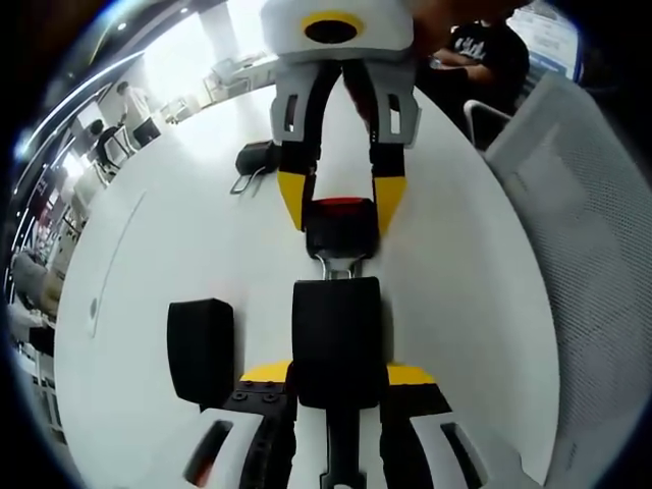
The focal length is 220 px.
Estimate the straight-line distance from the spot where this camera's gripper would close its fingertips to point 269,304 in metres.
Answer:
0.067

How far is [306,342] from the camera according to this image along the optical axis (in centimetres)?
10.1

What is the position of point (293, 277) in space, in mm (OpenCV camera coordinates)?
(-31, 14, 157)

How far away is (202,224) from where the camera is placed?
0.651ft

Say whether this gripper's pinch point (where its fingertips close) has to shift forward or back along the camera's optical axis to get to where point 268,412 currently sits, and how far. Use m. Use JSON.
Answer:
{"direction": "back", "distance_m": 0.055}

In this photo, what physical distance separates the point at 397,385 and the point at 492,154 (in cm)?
28.7

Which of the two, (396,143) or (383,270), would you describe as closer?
(396,143)

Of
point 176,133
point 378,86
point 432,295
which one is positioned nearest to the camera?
point 378,86

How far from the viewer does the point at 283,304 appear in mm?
148

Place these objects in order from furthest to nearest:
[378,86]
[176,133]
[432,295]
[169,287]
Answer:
[176,133], [169,287], [432,295], [378,86]

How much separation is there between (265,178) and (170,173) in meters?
0.240

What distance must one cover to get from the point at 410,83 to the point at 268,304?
18.0 centimetres

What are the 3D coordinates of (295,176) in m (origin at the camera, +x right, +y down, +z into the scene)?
(-0.028, -0.057, 0.141)

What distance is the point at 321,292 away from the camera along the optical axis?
4.37 inches

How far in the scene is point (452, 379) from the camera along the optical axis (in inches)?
4.32

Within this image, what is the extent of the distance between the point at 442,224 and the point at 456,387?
0.419ft

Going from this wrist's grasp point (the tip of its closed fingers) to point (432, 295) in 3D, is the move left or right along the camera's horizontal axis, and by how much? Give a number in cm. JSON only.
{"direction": "right", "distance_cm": 6.3}

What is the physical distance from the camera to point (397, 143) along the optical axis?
12.1 centimetres

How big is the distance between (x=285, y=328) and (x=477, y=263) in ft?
0.501

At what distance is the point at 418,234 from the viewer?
0.163 meters

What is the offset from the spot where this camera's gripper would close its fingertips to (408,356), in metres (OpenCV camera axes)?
(0.042, 0.003, 0.007)

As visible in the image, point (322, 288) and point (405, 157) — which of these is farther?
point (405, 157)

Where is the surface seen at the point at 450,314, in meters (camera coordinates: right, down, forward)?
(0.079, 0.038, 0.131)

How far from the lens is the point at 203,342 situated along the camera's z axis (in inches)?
4.32

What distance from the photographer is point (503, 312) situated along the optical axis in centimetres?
12.4

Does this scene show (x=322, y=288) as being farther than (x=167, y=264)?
No

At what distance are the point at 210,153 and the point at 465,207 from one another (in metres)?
0.370
